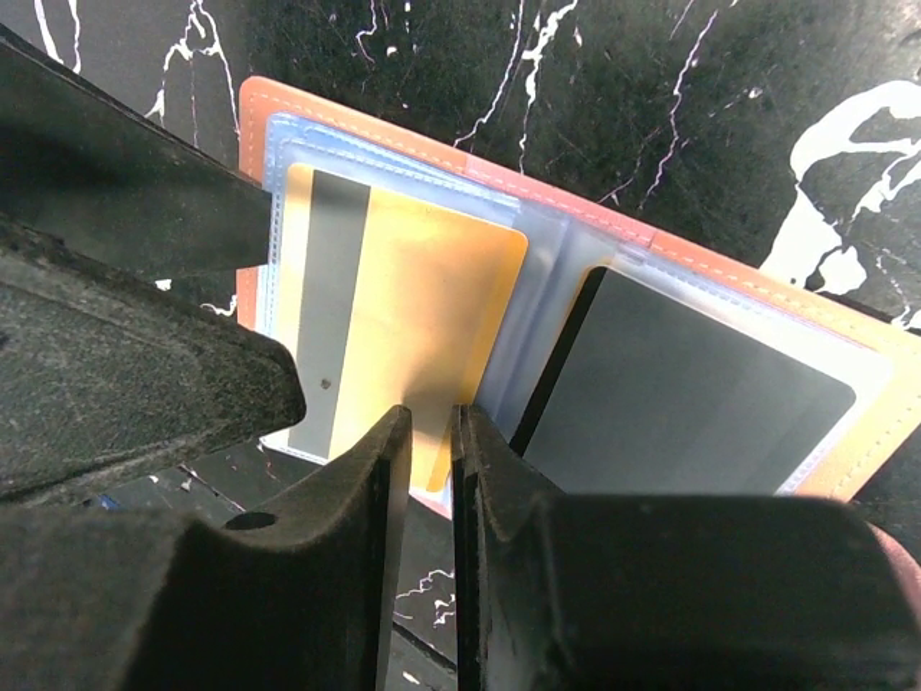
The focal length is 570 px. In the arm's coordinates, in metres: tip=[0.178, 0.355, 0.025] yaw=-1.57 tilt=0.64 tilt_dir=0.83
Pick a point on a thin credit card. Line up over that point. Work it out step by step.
Thin credit card: at (395, 291)
Spot straight below the gripper: (434, 411)
Error right in the image ≈ -0.009 m
Error up in the image ≈ 0.033 m
Image right, in the arm's axes = (cos(yaw), sin(yaw)) = (cos(-1.57), sin(-1.57)) = (0.001, -1.000)
Image up, in the arm's axes = (-sin(yaw), cos(yaw)) = (1.000, 0.001)
Move = error right × image right + error up × image up = -0.009 × (0.001, -1.000) + 0.033 × (1.000, 0.001) = (0.033, 0.009) m
Goal = tip + move = (0.178, 0.355) + (0.033, 0.009) = (0.211, 0.364) m
Length of the move = √(0.033² + 0.009²) = 0.034 m
Already lined up (within 0.02 m)? 0.034 ≥ 0.02, so no
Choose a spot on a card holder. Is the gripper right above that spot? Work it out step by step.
Card holder: at (787, 327)
Spot straight below the gripper: (434, 411)
Error right in the image ≈ 0.075 m
Error up in the image ≈ 0.038 m
Image right, in the arm's axes = (cos(yaw), sin(yaw)) = (cos(-1.57), sin(-1.57)) = (0.001, -1.000)
Image up, in the arm's axes = (-sin(yaw), cos(yaw)) = (1.000, 0.001)
Move = error right × image right + error up × image up = 0.075 × (0.001, -1.000) + 0.038 × (1.000, 0.001) = (0.038, -0.075) m
Goal = tip + move = (0.178, 0.355) + (0.038, -0.075) = (0.216, 0.280) m
Length of the move = √(0.038² + (-0.075)²) = 0.084 m
Lined up (within 0.02 m)? 0.084 ≥ 0.02, so no
